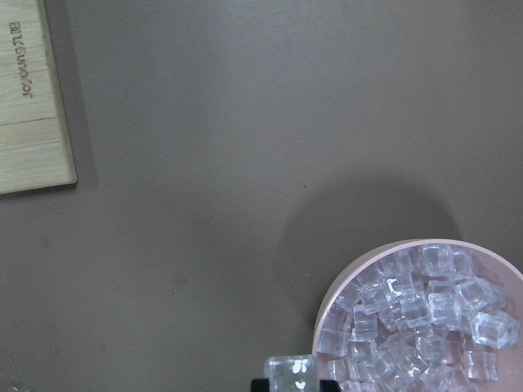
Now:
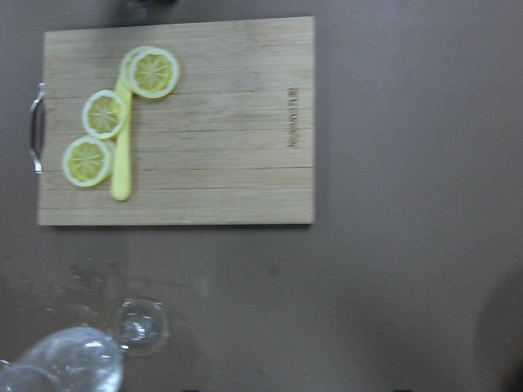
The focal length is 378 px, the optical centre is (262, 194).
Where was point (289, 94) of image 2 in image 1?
[11, 30]
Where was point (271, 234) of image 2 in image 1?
[34, 202]
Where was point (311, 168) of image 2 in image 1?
[55, 118]
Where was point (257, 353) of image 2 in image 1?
[46, 332]
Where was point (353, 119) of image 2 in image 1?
[102, 52]
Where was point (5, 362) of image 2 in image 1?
out of view
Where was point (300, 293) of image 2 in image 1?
[80, 261]
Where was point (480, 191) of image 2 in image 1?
[257, 117]
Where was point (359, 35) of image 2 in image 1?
out of view
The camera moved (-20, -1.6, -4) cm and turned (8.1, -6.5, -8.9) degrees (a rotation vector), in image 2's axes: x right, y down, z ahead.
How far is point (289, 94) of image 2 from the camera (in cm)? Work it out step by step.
In image 1: (11, 30)
Lens distortion: small
Without the rotation = (11, 30) rotated by (-8.1, 6.5, 8.9) degrees = (100, 69)
Shift in x = 100 - 289 = -189 px
Pixels from centre = 100 - 262 = -162 px
Depth = (focal length · move right - pixels from centre · move ahead) / shift = (378 · (-20) - (-162) · (-4)) / (-189) = (-7560 - 648) / (-189) = -8208 / (-189) = 43.4 cm
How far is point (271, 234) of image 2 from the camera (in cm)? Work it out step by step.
In image 1: (34, 202)
Lens distortion: small
Without the rotation = (34, 202) rotated by (-8.1, 6.5, 8.9) degrees = (85, 223)
Shift in x = 85 - 271 = -186 px
Pixels from centre = 85 - 262 = -177 px
Depth = (focal length · move right - pixels from centre · move ahead) / shift = (378 · (-20) - (-177) · (-4)) / (-186) = (-7560 - 708) / (-186) = -8268 / (-186) = 44.5 cm
